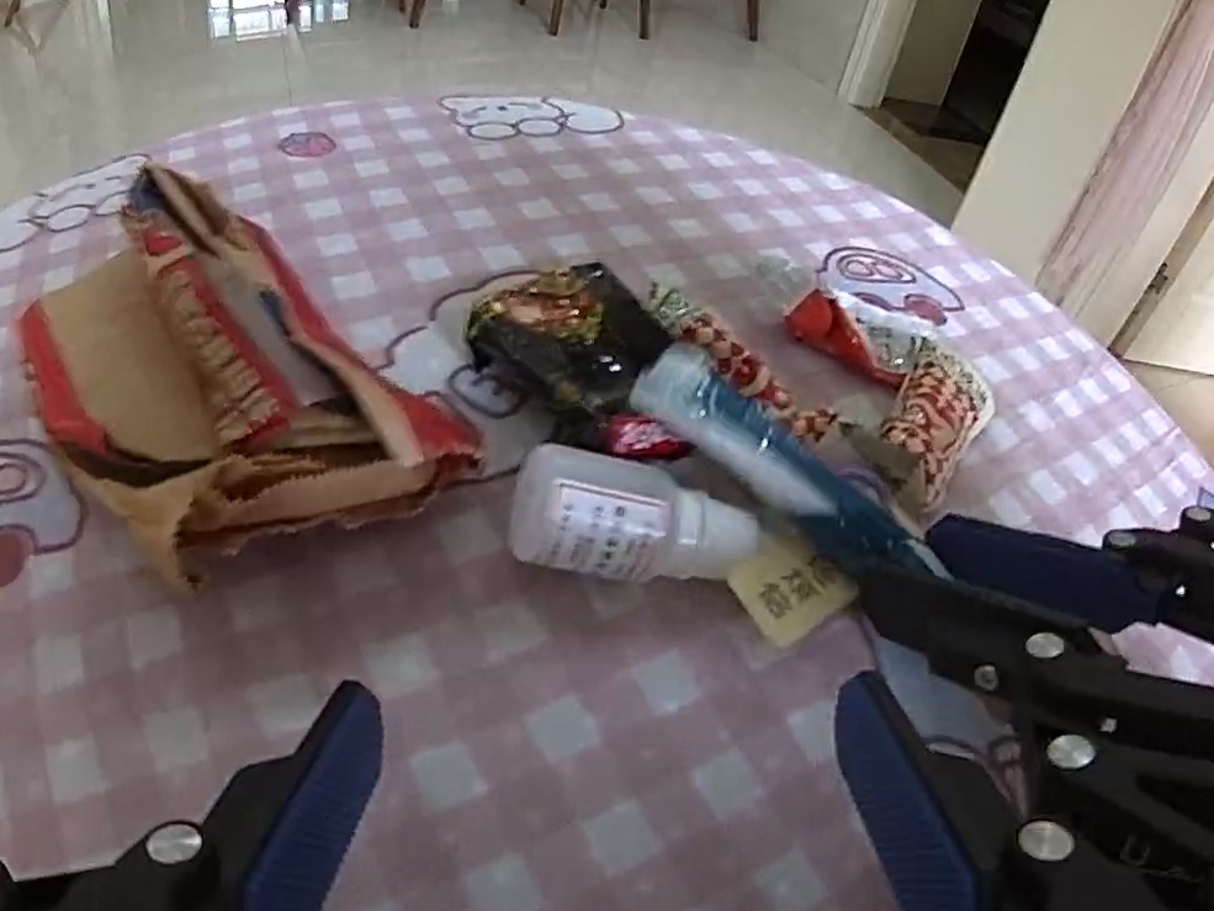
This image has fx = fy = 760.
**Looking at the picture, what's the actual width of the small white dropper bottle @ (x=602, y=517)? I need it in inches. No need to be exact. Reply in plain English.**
To fit around the small white dropper bottle @ (x=602, y=517), the fingers should spread 1 in.

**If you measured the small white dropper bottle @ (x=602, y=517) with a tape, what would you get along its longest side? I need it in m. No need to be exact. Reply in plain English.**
The estimate for the length of the small white dropper bottle @ (x=602, y=517) is 0.05 m.

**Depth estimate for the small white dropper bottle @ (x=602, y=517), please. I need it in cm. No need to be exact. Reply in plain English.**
From where the picture was taken, the small white dropper bottle @ (x=602, y=517) is about 14 cm away.

